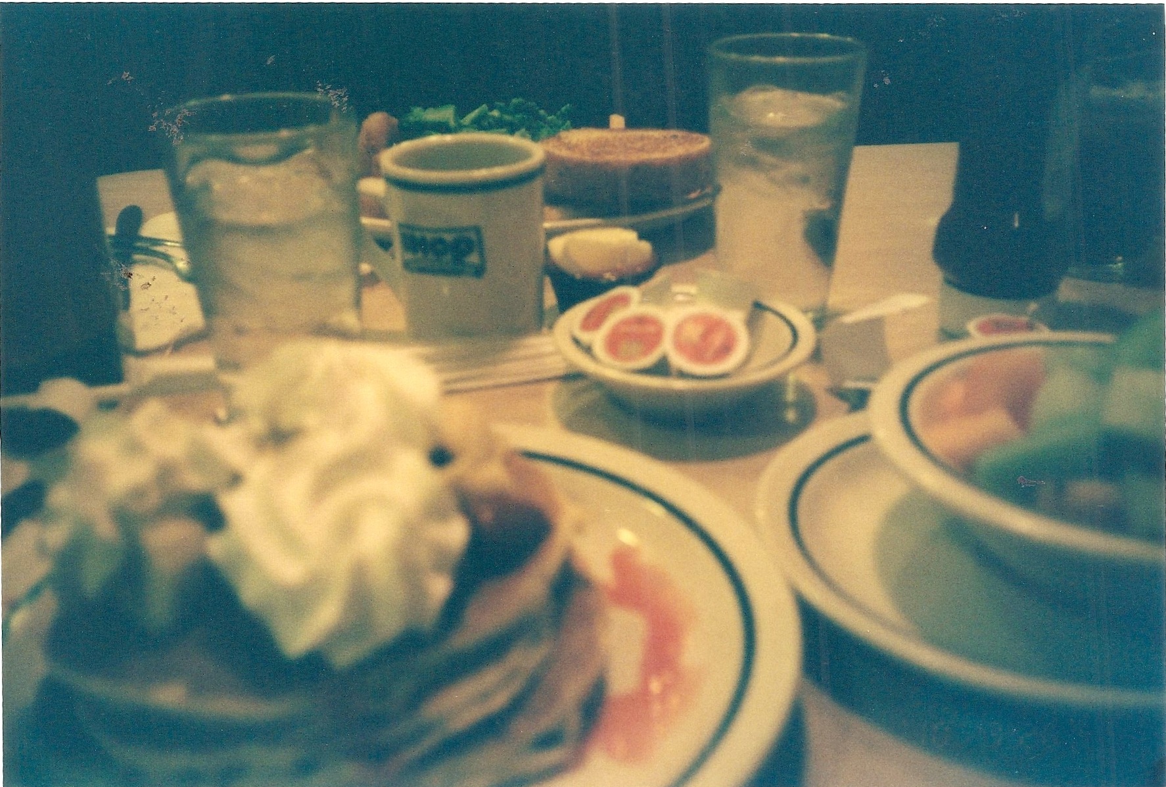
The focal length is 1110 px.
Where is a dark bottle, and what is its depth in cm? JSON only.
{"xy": [1010, 167], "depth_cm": 55.8}
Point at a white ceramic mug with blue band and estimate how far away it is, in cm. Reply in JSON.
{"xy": [466, 233], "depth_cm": 50.9}
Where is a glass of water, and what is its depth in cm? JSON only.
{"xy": [784, 156], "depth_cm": 55.7}
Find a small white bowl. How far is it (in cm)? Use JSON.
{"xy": [703, 394], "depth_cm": 45.9}
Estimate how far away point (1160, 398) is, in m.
0.331
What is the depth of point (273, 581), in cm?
30.3
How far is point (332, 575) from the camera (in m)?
0.304
